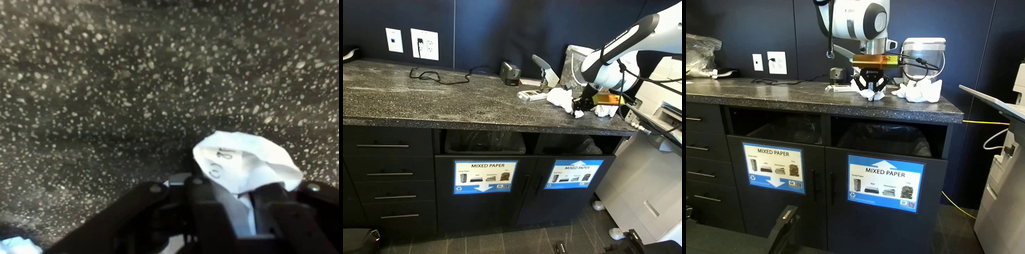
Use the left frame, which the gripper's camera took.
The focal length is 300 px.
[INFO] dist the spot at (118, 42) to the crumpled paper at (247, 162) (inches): 3.2
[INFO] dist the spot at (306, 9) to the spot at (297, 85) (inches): 1.4
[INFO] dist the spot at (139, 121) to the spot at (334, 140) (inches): 4.3
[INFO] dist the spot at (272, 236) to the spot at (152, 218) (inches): 1.7
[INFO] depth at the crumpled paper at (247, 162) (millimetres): 142
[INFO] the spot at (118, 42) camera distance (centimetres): 13.2
